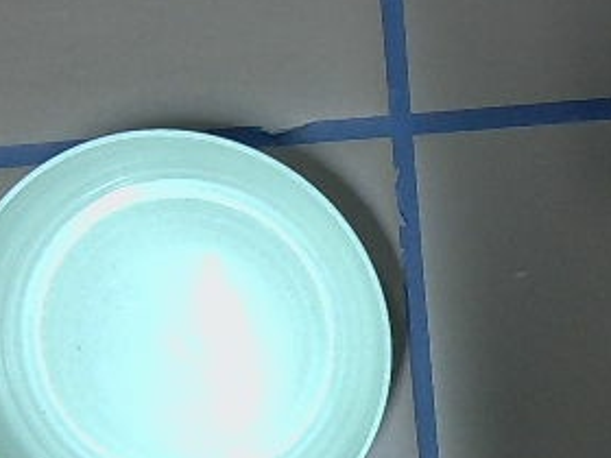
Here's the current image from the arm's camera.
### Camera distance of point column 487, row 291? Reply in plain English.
0.471 meters or so.

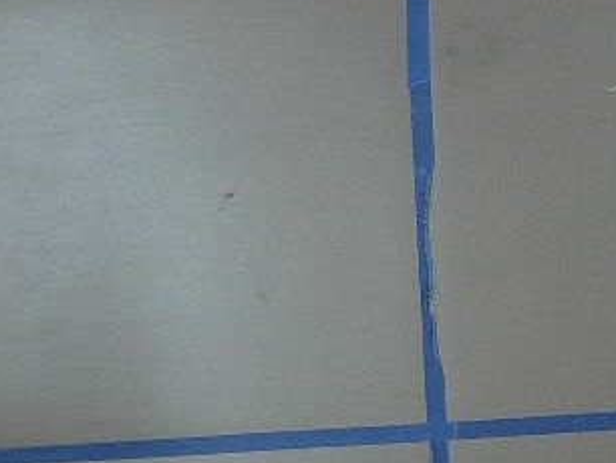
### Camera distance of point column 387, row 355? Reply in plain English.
0.467 meters or so.

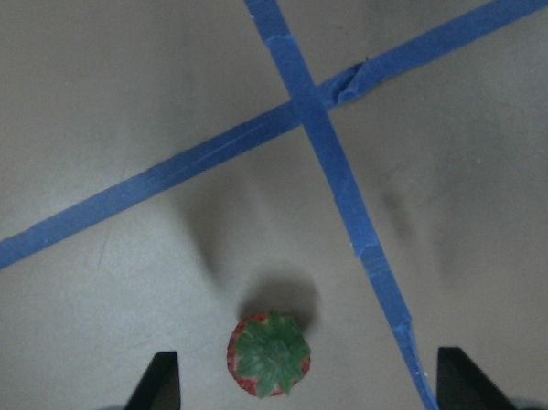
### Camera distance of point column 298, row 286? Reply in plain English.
0.179 meters or so.

